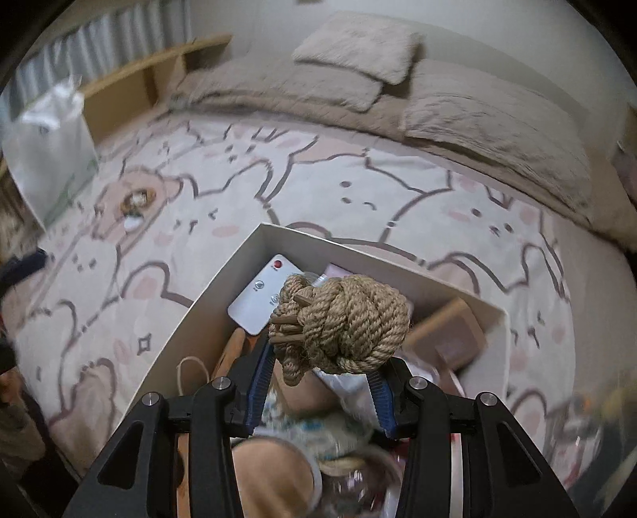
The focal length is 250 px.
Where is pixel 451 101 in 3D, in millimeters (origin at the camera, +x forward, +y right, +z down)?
(486, 363, -479)

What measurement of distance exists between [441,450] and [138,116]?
1410mm

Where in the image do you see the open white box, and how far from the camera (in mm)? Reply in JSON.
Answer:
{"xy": [191, 319], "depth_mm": 179}

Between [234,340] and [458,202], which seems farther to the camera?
[458,202]

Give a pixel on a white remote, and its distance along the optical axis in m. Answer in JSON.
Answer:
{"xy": [265, 297], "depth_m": 0.238}

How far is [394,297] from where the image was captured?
3.41 inches

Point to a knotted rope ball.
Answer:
(346, 323)

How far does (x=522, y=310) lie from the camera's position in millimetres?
291

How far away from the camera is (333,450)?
148mm

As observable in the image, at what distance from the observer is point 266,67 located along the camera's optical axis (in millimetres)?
603

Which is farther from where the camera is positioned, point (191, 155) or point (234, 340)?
point (191, 155)

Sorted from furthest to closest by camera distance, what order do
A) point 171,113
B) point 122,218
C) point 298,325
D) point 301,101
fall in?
point 171,113, point 301,101, point 122,218, point 298,325

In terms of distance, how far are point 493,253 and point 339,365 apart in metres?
0.412

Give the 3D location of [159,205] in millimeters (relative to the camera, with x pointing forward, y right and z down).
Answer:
(433, -348, -148)

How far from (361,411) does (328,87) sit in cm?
78.6

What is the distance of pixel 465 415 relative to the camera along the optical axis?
0.202ft

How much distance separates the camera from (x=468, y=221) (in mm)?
403

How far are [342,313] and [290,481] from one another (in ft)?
0.442

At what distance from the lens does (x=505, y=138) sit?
452 millimetres

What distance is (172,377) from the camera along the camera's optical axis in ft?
0.543
